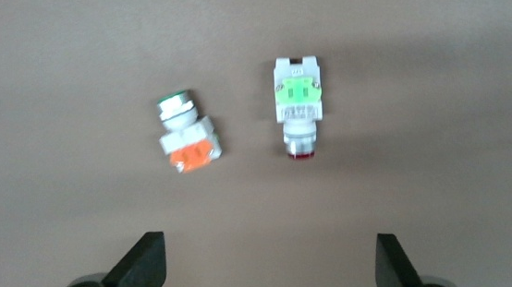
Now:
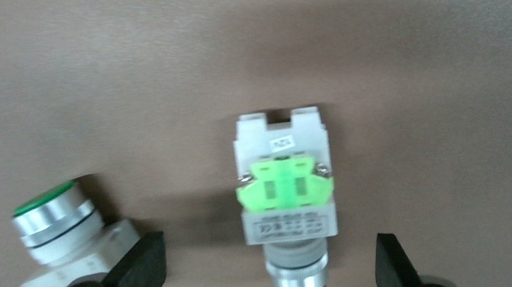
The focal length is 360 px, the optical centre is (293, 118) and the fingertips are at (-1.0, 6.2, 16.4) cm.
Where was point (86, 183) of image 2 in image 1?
[190, 91]
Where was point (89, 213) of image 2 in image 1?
[192, 107]
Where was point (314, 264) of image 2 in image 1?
[309, 136]
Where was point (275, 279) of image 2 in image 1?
[288, 145]
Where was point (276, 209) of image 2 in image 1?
[293, 103]
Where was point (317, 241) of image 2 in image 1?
[311, 121]
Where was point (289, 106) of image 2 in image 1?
[301, 56]
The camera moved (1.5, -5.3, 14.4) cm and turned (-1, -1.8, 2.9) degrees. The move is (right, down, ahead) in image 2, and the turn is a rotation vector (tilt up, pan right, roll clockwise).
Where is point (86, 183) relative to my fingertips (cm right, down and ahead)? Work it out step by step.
Same point in image 1: (190, 91)
Lens distortion: small
With the camera's turn undone = (190, 91) rotated by (1, 1.8, -2.9) degrees = (201, 90)
Parallax in x = 201 - 86 = 115 px
Pixels from centre = 201 - 293 = -92 px
Depth = (focal length × move right - pixels from centre × move ahead) / parallax = (360 × 1.5 - (-92) × 14.4) / 115 = (540 - (-1324.8)) / 115 = 1864.8 / 115 = 16.2 cm
Right of the camera = (x - centre x) × depth / focal length = (86 - 293) × 16.2 / 360 = -9.3 cm
Down from the camera = (y - centre y) × depth / focal length = (183 - 118) × 16.2 / 360 = 2.9 cm
From the fingertips = (right, down, depth) - fingertips = (-9.3, 2.9, 16.2) - (-1.0, 6.2, 16.4) = (-8.3, -3.3, -0.2) cm
Between the fingers? no
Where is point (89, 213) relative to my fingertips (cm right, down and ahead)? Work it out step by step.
Same point in image 1: (192, 107)
Lens distortion: small
With the camera's turn undone = (192, 107) rotated by (1, 1.8, -2.9) degrees = (203, 106)
Parallax in x = 203 - 89 = 114 px
Pixels from centre = 203 - 293 = -90 px
Depth = (focal length × move right - pixels from centre × move ahead) / parallax = (360 × 1.5 - (-90) × 14.4) / 114 = (540 - (-1296)) / 114 = 1836 / 114 = 16.1 cm
Right of the camera = (x - centre x) × depth / focal length = (89 - 293) × 16.1 / 360 = -9.1 cm
Down from the camera = (y - centre y) × depth / focal length = (213 - 118) × 16.1 / 360 = 4.2 cm
From the fingertips = (right, down, depth) - fingertips = (-9.1, 4.2, 16.1) - (-1.0, 6.2, 16.4) = (-8.1, -2.0, -0.3) cm
Between the fingers? no
